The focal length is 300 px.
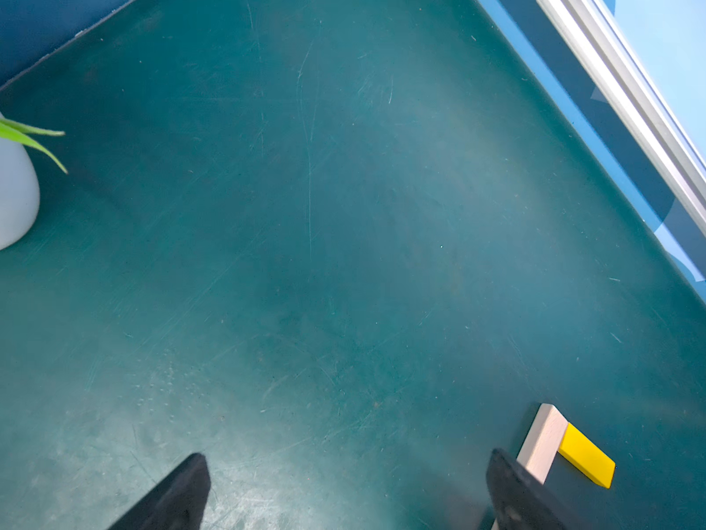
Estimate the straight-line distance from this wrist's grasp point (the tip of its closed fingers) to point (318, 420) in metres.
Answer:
0.16

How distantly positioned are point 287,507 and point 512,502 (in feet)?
0.67

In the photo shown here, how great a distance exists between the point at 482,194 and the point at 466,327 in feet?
0.46

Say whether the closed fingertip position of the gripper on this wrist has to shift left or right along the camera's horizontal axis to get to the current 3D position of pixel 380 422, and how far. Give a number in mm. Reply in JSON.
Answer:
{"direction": "right", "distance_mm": 25}

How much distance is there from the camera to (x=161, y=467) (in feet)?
0.64

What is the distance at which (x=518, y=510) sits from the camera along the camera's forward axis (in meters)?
0.07

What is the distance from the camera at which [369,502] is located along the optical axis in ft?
0.79

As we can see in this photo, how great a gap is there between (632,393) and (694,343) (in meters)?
0.17

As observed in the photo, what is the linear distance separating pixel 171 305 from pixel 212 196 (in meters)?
0.08

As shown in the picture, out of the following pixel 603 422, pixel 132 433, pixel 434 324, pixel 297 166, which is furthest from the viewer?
pixel 603 422

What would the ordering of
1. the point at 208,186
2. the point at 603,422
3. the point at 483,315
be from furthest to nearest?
1. the point at 603,422
2. the point at 483,315
3. the point at 208,186

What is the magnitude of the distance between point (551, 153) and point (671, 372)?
0.34m

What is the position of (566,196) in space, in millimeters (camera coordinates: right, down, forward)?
(271, -81, 382)

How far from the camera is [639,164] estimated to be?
15.70 inches

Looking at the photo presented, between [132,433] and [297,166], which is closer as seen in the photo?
[132,433]

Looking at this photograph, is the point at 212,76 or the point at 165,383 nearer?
the point at 165,383

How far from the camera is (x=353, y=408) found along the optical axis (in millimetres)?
246

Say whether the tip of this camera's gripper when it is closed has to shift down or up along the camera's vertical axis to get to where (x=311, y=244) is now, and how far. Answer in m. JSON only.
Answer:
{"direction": "up", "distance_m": 0.070}

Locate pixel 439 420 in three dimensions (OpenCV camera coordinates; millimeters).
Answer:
(81, 136, 274)

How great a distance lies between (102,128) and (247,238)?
0.399 feet

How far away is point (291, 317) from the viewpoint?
239 mm

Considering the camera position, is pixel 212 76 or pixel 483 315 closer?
pixel 212 76

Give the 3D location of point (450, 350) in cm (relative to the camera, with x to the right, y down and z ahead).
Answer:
(9.5, 7.8, 28.8)

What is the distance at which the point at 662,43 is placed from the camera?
33.4 cm

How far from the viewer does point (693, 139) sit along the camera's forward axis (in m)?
0.37

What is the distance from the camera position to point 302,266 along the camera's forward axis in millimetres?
248

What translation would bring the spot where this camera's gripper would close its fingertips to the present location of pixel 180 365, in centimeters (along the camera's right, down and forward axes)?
(-12.1, 1.4, 11.3)
